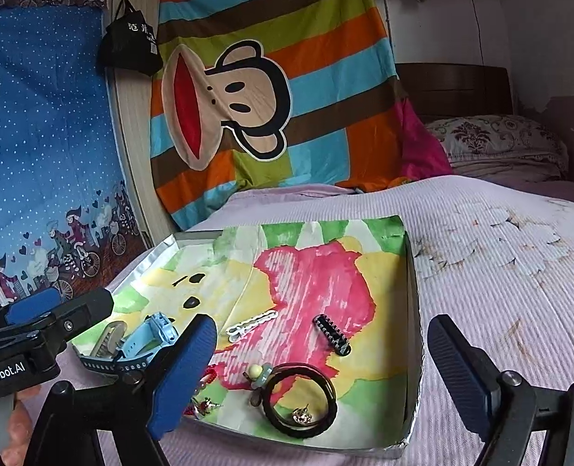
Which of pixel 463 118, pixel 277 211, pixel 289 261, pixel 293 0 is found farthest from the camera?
pixel 293 0

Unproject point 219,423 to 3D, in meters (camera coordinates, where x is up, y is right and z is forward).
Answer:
(-0.148, -0.057, 0.184)

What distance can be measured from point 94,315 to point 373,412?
19.0 cm

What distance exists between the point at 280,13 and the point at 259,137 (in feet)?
2.42

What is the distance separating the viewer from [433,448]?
122 mm

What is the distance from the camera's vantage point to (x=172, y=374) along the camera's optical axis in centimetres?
7.5

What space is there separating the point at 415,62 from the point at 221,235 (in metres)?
1.40

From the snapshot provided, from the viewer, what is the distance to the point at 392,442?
0.456ft

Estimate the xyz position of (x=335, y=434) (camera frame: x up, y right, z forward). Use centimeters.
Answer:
(-13.9, 3.0, 16.0)

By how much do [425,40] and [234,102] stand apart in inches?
41.68

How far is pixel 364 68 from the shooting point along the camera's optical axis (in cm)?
115.8

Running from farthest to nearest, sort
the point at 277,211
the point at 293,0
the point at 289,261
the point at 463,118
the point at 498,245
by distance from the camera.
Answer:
1. the point at 293,0
2. the point at 463,118
3. the point at 277,211
4. the point at 289,261
5. the point at 498,245

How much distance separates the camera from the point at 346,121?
124.4 cm

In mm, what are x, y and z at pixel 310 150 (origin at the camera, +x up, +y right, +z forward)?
(391, 109, 1316)

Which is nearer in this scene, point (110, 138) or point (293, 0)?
point (110, 138)

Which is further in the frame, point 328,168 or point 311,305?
point 328,168

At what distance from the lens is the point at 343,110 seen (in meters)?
1.25

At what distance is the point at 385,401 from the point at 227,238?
0.29m

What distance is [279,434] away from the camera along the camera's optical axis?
17.0cm

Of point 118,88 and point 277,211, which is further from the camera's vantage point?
point 118,88

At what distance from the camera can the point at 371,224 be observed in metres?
0.32

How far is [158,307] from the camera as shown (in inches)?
12.84

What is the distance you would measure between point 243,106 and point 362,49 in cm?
64.6
